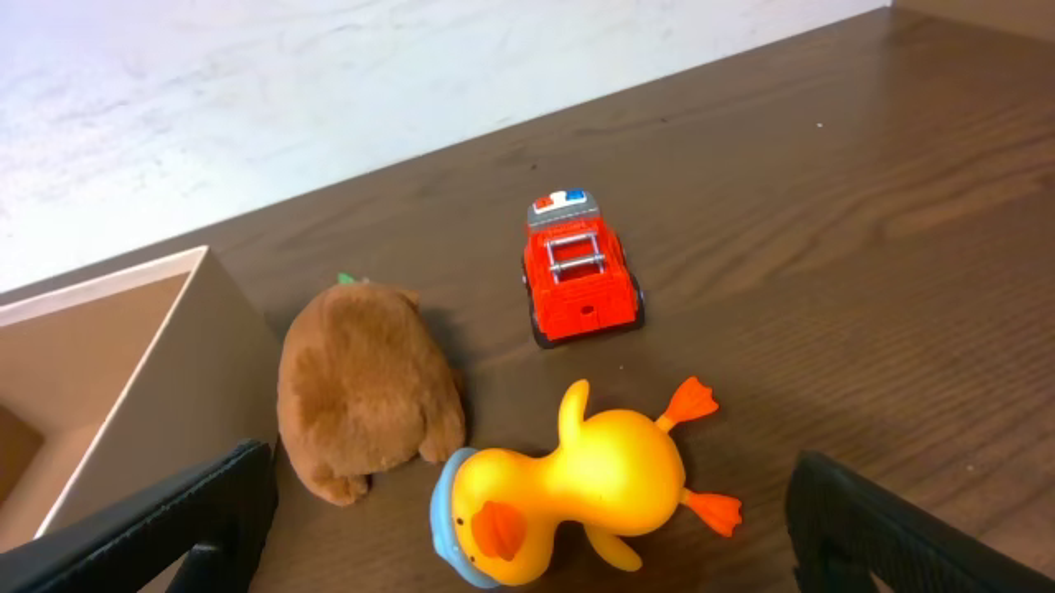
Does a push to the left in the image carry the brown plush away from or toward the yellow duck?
away from

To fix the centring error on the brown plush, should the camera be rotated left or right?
left

